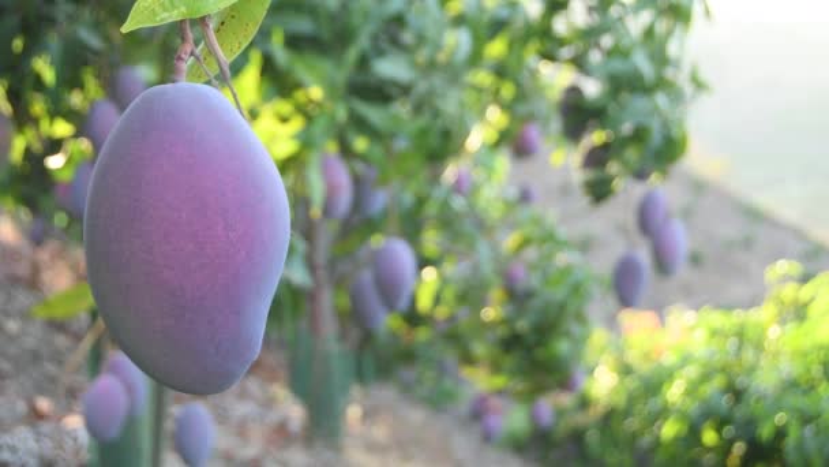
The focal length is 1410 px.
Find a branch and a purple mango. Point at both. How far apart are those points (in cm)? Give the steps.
Branch: pixel (218, 58), depth ≈ 58.1 cm
Purple mango: pixel (186, 236), depth ≈ 58.9 cm
Difference in the image plane ≈ 7.5 cm
Depth difference = 58.9 − 58.1 = 0.8 cm
Total distance = √(difference in the image plane² + depth difference²) = √(7.5² + 0.8²) = 7.5 cm
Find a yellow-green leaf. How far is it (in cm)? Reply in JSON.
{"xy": [66, 303], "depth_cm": 110.0}
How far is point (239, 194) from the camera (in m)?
0.600
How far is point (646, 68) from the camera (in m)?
1.289
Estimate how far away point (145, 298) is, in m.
0.591
